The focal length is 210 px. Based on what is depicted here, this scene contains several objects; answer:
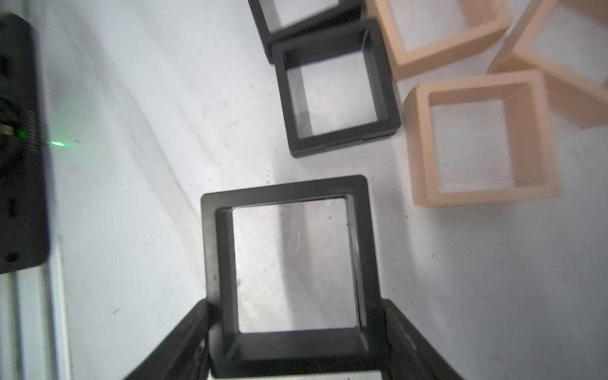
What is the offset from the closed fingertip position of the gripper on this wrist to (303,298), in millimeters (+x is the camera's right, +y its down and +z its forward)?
(4, 17, 47)

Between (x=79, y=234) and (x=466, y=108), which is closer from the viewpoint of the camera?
(x=466, y=108)

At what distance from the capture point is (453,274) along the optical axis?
0.133 meters

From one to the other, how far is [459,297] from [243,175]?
0.521 feet

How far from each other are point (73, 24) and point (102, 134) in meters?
0.097

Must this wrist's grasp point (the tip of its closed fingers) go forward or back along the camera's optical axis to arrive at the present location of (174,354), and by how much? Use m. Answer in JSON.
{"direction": "back", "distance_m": 0.031}

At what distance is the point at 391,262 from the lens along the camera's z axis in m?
0.138

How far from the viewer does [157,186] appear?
160 mm

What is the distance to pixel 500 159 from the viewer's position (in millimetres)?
136

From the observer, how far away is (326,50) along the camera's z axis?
0.485ft

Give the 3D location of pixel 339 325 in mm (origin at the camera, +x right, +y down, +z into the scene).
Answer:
(29, 82, 138)

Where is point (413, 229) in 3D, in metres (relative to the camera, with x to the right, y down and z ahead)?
(0.077, 0.024, 0.138)

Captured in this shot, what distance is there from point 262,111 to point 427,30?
0.421 ft

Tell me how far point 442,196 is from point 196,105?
17.8 centimetres

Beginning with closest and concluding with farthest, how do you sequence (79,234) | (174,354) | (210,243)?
(174,354)
(210,243)
(79,234)

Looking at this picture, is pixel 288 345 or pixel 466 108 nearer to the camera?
pixel 288 345

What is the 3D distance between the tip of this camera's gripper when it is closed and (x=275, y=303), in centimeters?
5.5

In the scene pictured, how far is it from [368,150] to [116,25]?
8.83 inches

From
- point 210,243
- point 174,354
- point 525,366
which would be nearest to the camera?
point 174,354

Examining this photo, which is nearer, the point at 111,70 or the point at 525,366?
the point at 525,366

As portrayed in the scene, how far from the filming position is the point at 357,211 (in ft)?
0.276

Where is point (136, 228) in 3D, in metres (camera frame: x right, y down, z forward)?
(-0.119, 0.027, 0.159)

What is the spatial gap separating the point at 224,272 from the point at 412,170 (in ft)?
0.411

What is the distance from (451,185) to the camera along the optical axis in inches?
5.43

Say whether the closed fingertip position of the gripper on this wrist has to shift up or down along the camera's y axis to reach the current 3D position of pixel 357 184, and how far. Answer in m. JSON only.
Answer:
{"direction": "up", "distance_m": 0.053}

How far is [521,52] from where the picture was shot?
12.3cm

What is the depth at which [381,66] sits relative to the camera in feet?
0.440
